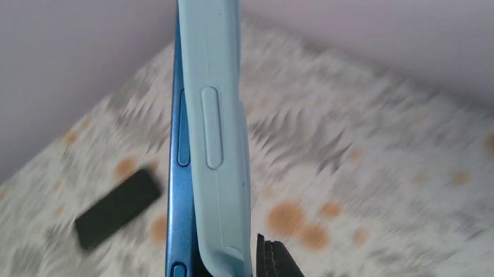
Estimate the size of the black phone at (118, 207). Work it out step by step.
True span ≈ 14.6 cm
Endpoints: (78, 239), (155, 179)
Span in the image = √((155 - 78)² + (239 - 179)²) = 98 px
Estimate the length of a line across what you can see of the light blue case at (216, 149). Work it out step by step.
True span ≈ 1.3 cm
Endpoints: (190, 151), (247, 148)
Span in the image = √((247 - 190)² + (151 - 148)²) = 57 px
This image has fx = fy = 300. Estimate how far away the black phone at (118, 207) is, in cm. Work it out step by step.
Distance from the camera = focal length · true span / span in the image = 300 · 14.6 / 98 = 44.7 cm
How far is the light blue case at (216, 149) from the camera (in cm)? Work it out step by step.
Distance from the camera = focal length · true span / span in the image = 300 · 1.3 / 57 = 6.8 cm
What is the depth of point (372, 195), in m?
0.359
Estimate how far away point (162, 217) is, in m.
0.433
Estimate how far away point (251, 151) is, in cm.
44.7
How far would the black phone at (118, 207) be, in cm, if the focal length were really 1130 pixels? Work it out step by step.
Distance from the camera = focal length · true span / span in the image = 1130 · 14.6 / 98 = 168.3 cm
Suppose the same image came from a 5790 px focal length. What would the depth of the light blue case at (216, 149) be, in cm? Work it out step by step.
Distance from the camera = focal length · true span / span in the image = 5790 · 1.3 / 57 = 132.1 cm
